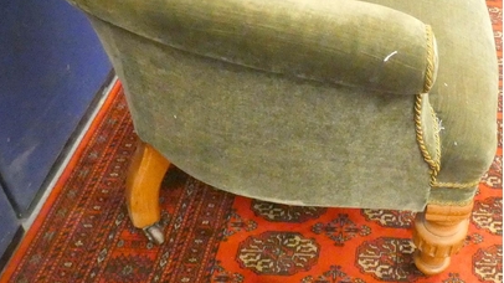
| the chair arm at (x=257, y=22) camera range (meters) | 1.18 |
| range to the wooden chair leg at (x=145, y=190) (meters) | 1.65 |
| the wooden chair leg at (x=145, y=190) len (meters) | 0.17 |
